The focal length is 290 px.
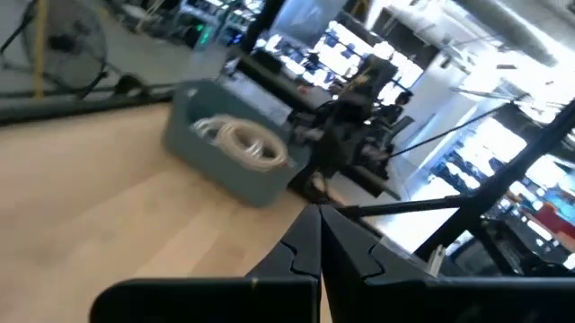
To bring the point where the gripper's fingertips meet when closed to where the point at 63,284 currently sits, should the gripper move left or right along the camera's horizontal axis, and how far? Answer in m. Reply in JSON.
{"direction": "left", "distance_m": 0.220}

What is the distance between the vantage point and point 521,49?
358.2 cm

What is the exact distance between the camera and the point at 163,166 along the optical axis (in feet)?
1.625

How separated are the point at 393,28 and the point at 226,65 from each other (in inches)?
178.56

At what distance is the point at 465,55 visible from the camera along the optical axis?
177.28 inches

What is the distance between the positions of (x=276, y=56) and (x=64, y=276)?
91.2 cm

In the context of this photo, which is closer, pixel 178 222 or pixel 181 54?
pixel 178 222

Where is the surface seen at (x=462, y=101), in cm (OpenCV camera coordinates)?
(282.5, -102.9, 472.6)

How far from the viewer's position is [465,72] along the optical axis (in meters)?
4.593

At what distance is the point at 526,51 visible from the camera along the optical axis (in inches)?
140.43

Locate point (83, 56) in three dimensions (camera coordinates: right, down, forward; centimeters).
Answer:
(-131.5, -68.6, 183.0)

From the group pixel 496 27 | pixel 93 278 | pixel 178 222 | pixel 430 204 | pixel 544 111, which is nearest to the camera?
pixel 93 278

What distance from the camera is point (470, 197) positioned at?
0.639m

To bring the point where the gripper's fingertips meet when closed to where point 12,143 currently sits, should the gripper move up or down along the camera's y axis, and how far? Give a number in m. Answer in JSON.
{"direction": "up", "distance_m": 0.046}

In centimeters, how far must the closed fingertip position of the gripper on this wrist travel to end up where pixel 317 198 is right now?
60.7

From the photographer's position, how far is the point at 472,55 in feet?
14.558

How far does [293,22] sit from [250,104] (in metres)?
0.552

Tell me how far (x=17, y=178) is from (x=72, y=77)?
1.997 meters

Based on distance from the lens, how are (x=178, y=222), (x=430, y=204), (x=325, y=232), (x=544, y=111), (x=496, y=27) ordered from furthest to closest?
(x=544, y=111) → (x=496, y=27) → (x=430, y=204) → (x=178, y=222) → (x=325, y=232)

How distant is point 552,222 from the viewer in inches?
134.79

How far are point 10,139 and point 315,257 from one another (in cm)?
46.1

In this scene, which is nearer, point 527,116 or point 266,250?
point 266,250

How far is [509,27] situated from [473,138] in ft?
5.529

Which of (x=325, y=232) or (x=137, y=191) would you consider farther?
(x=137, y=191)

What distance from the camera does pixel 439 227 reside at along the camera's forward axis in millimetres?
710

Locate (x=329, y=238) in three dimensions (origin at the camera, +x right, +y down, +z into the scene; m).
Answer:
(0.011, 0.021, 0.084)

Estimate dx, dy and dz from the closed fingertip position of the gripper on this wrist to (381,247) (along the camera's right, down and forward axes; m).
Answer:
(0.013, 0.001, -0.038)
